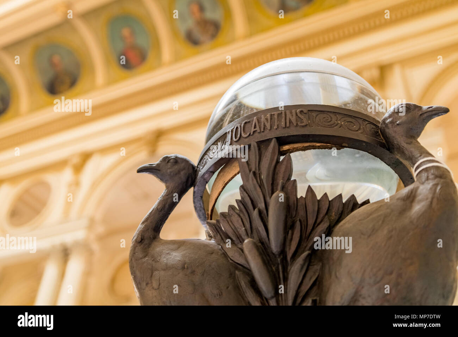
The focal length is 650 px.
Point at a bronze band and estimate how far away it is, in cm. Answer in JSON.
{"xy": [296, 133], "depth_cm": 103.8}
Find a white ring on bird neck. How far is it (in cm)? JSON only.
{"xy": [431, 165], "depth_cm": 95.3}
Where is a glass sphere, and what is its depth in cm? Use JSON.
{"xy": [309, 91], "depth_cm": 114.8}
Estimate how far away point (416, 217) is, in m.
0.907
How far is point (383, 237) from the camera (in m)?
0.915
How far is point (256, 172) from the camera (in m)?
1.029
